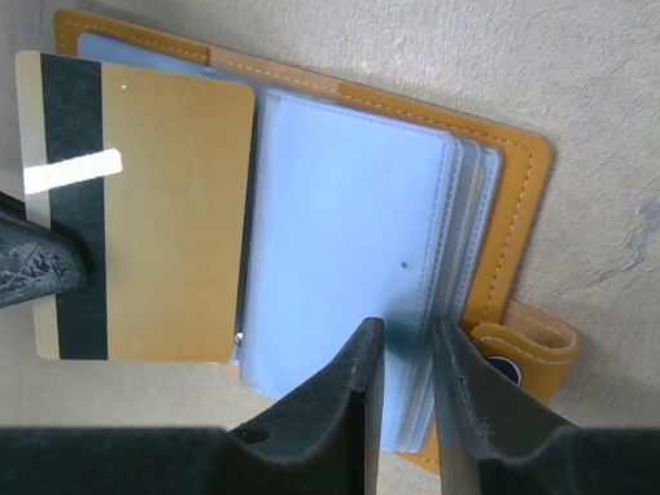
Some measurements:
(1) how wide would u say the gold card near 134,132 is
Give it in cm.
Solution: ~5.5 cm
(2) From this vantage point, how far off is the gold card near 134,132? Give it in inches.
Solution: ~5.6 in
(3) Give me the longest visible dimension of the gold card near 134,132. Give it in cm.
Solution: ~8.1 cm
